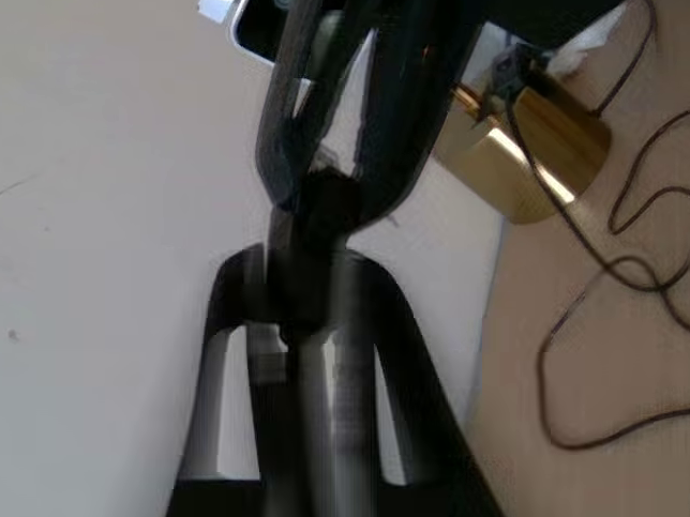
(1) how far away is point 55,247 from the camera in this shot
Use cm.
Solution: Around 42.0 centimetres
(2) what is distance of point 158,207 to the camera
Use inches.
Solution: Around 18.9 inches
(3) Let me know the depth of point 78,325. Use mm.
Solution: Around 407 millimetres
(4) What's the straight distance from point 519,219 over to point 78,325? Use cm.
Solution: Around 41.6 centimetres
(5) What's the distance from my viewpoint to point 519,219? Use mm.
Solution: Around 667 millimetres
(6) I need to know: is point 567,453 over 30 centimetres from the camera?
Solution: Yes
